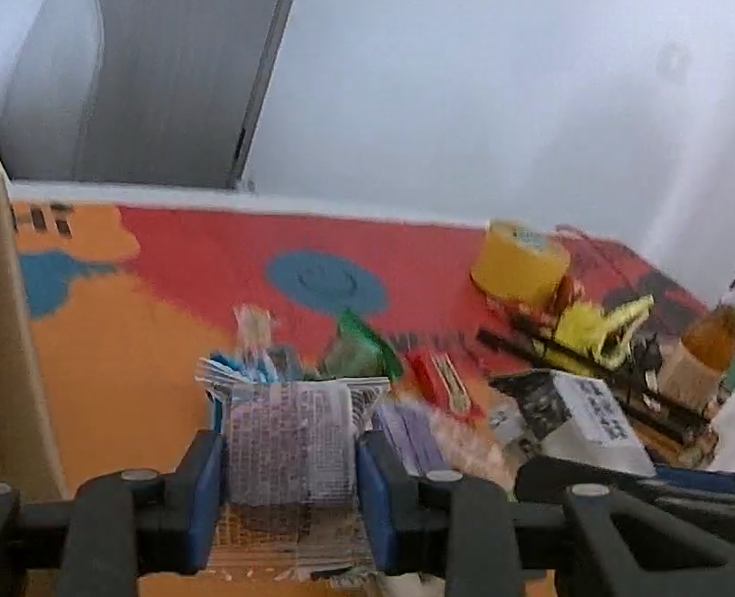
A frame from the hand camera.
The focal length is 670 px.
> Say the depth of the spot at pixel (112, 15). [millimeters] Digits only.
1677
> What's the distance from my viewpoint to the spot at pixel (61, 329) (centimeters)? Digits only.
35.3
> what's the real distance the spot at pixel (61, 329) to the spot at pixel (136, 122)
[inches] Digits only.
67.9
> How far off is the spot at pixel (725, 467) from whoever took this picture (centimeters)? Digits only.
40.7
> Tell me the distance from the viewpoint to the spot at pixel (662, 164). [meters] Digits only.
0.880
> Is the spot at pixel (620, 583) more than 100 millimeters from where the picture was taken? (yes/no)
No
